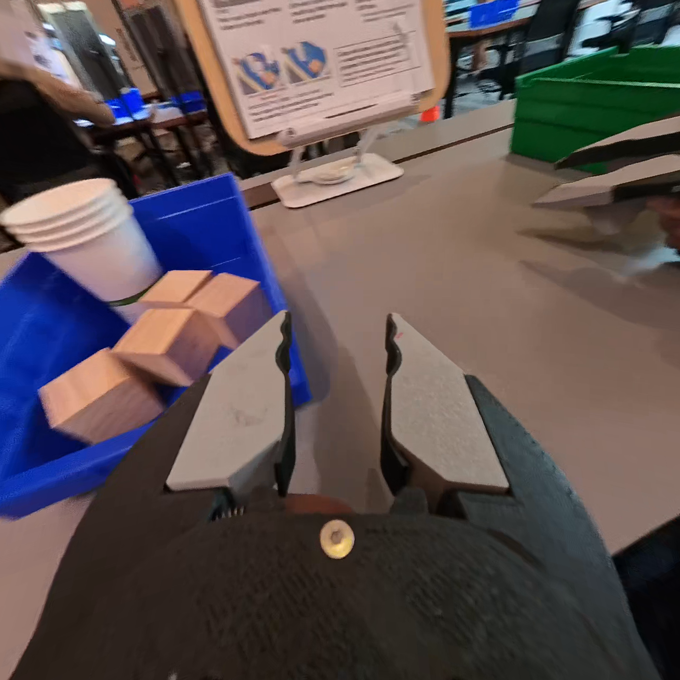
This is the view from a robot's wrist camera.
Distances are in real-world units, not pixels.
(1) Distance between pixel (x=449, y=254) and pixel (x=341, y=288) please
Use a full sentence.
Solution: Pixel (x=449, y=254) and pixel (x=341, y=288) are 0.136 metres apart.
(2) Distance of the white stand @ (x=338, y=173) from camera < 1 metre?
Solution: yes
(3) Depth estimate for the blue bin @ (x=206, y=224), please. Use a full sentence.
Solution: As far as I can tell, the blue bin @ (x=206, y=224) is 0.365 metres from the camera.
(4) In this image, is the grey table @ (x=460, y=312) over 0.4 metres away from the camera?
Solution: no
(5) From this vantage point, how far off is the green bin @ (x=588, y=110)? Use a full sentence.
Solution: The z-distance from the camera to the green bin @ (x=588, y=110) is 0.384 metres.
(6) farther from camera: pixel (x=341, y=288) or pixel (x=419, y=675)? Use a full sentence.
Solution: Between pixel (x=341, y=288) and pixel (x=419, y=675), the more distant from the lens is pixel (x=341, y=288).
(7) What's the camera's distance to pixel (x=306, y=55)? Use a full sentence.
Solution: In camera coordinates, pixel (x=306, y=55) has a depth of 0.365 metres.
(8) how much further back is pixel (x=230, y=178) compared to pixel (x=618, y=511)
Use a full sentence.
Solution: The front-to-back separation from pixel (x=618, y=511) back to pixel (x=230, y=178) is 0.182 metres.
